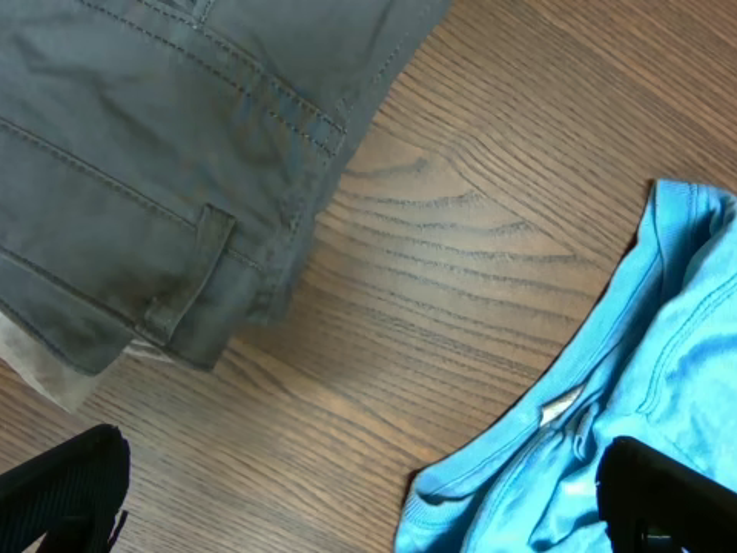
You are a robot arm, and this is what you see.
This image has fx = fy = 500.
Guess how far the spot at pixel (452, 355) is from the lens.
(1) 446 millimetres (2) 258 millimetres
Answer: (2) 258 millimetres
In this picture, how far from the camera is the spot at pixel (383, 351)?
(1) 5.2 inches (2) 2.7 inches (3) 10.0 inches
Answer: (3) 10.0 inches
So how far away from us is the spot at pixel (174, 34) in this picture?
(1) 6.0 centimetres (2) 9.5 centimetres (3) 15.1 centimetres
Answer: (3) 15.1 centimetres
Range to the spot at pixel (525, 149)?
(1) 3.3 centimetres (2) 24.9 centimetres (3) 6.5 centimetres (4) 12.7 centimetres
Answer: (2) 24.9 centimetres
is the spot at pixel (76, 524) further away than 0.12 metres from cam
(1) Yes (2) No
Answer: (2) No
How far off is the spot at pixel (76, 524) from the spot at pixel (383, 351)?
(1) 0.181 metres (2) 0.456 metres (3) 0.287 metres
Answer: (1) 0.181 metres
